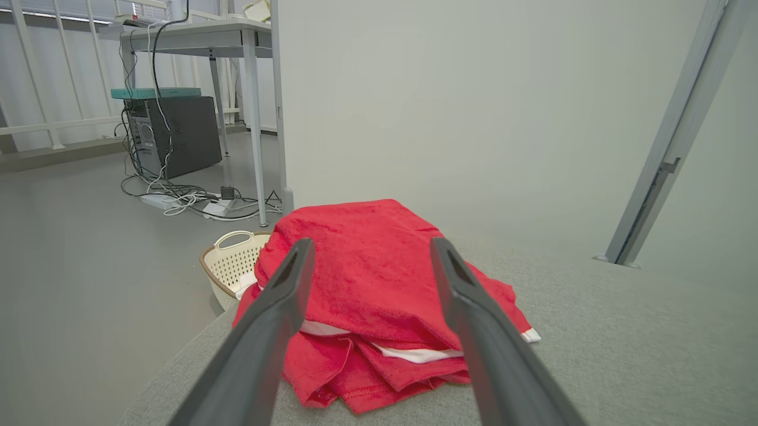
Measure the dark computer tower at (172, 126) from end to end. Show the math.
Physical span ≈ 41.7 cm
Edge pixels: (168, 97), (179, 175)
Span in pixels = √((179 − 168)² + (175 − 97)²) = 79 px
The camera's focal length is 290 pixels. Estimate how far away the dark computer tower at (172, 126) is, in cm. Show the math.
Distance from the camera = focal length × physical span ÷ span in pixels = 290 × 41.7 ÷ 79 = 153.1 cm
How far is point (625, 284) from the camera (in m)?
0.365
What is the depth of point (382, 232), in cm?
28.4
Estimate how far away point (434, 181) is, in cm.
79.6
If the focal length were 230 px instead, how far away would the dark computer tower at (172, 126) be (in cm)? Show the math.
Distance from the camera = focal length × physical span ÷ span in pixels = 230 × 41.7 ÷ 79 = 121.4 cm
